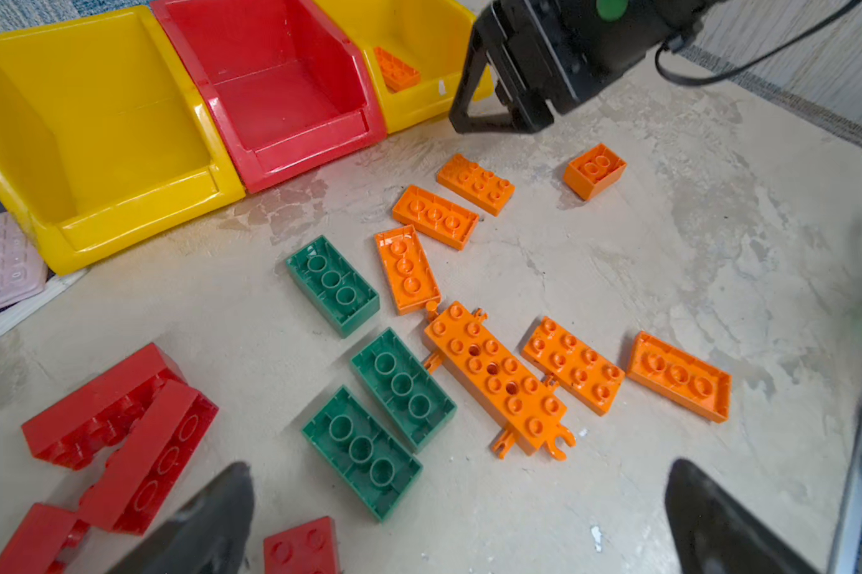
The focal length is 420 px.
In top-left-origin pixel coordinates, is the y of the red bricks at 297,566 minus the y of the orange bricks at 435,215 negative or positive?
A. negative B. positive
B
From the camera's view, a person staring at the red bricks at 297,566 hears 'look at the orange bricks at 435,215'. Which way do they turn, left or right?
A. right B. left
A
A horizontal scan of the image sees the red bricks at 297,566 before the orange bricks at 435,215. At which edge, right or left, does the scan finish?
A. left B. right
B
